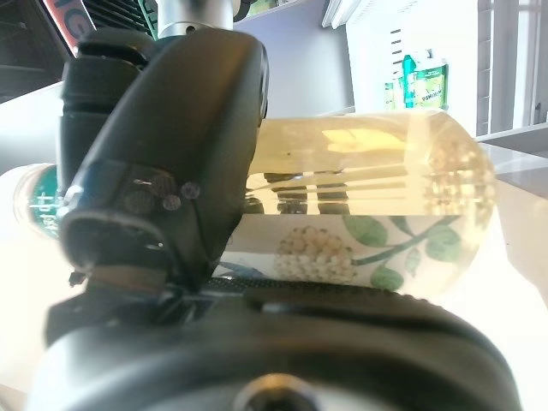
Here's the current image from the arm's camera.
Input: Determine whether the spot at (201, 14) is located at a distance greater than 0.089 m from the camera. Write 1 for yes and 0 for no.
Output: 1
